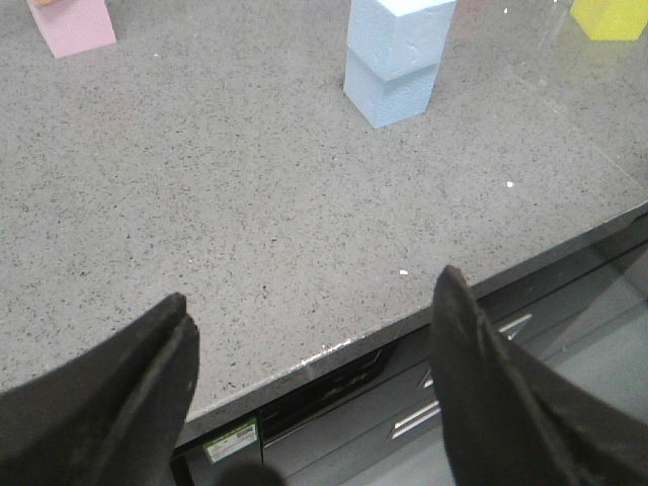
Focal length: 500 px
Between the spot at pixel (218, 149) and the yellow cube located at (608, 17), which is further from where the shot was taken? -> The yellow cube located at (608, 17).
the spot at pixel (535, 127) vs the spot at pixel (97, 306), which is further away -> The spot at pixel (535, 127).
Let me know how far beyond the spot at pixel (179, 318) the spot at pixel (41, 177) sits along the viewing direction. -> 0.309 m.
Depth of the spot at pixel (584, 434) from the viewer? -> 0.066 m.
Find the distance between the spot at pixel (115, 45) and the camera. -> 0.522 m.
